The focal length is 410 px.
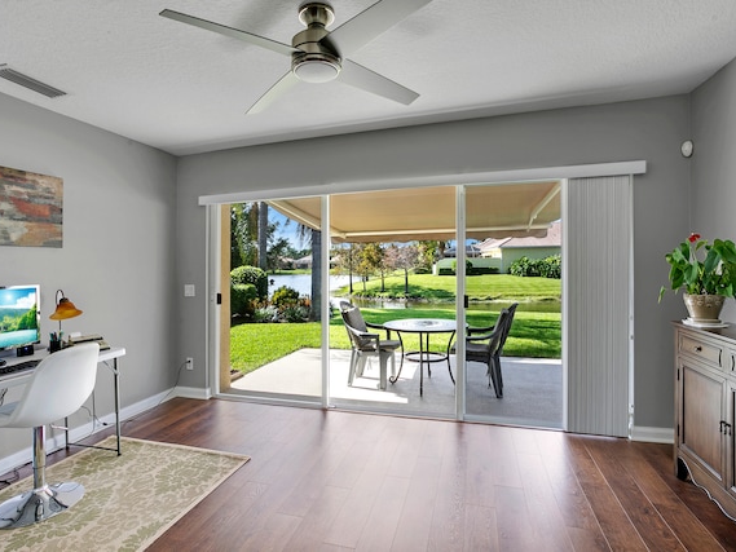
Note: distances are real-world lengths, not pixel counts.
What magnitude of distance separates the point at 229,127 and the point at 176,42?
140cm

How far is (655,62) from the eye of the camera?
2.63m

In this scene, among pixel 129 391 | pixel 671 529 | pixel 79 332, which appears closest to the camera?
pixel 671 529

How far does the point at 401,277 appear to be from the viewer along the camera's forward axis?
14.1 feet

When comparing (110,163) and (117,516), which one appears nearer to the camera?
(117,516)

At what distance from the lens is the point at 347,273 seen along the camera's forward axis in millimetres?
4319

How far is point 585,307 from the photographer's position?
332 centimetres

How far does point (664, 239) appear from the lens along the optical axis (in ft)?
10.5

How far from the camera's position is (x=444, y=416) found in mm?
3685

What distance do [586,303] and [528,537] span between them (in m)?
1.90

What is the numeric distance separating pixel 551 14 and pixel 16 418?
11.3 ft

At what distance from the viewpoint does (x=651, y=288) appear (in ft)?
10.5

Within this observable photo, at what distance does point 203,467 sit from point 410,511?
1438 millimetres

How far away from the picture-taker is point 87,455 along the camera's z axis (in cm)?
295

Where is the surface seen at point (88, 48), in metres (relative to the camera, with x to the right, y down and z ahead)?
(-1.60, -1.30, 2.29)

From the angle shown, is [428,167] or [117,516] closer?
[117,516]

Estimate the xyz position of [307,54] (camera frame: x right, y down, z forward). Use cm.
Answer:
(-28, -101, 185)

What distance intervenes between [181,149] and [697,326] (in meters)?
4.58

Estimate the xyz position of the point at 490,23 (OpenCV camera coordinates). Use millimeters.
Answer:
(641, -1319, 2160)

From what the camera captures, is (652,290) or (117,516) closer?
(117,516)

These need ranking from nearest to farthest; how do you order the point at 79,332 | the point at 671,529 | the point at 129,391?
the point at 671,529 < the point at 79,332 < the point at 129,391

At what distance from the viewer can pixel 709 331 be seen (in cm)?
236

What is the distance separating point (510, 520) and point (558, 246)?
2.20 metres
